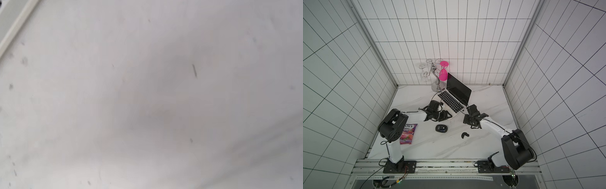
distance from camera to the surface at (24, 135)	15 centimeters
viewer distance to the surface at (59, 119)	15 centimeters
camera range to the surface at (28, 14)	15 centimeters
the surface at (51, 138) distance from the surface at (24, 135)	2 centimeters
